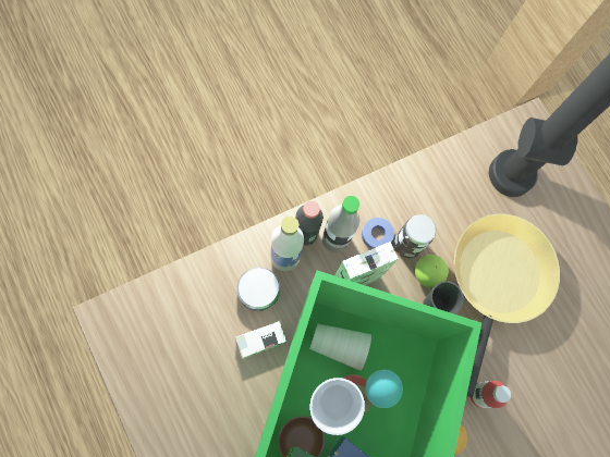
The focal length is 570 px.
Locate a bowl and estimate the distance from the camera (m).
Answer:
(301,436), 1.089 m

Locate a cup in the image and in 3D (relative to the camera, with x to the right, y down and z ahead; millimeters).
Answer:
(341, 345), at (70, 223, 1081)

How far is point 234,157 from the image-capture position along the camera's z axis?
2.132 meters

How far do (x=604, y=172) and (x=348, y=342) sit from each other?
1.684 m

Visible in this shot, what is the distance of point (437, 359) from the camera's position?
111.8 cm

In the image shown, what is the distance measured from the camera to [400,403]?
1121 mm

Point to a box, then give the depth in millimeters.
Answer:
[260,340], 1115 millimeters

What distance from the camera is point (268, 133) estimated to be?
7.116 ft

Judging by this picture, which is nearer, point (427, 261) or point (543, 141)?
point (543, 141)

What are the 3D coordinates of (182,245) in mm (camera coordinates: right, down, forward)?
(-418, 58, 2023)

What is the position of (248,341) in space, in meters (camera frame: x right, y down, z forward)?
(-0.106, 0.217, 1.113)

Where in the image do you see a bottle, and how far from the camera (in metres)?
(341, 225), 1.054 metres

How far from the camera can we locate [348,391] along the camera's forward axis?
100.4 centimetres

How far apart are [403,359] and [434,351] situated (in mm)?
67

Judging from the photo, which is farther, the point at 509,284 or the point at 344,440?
the point at 509,284

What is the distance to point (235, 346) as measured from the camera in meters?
1.137

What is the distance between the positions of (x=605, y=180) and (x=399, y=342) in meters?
1.547

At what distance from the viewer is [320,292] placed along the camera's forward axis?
105.9 cm

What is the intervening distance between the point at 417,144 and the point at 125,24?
3.981 feet

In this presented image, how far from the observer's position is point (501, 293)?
3.933 ft
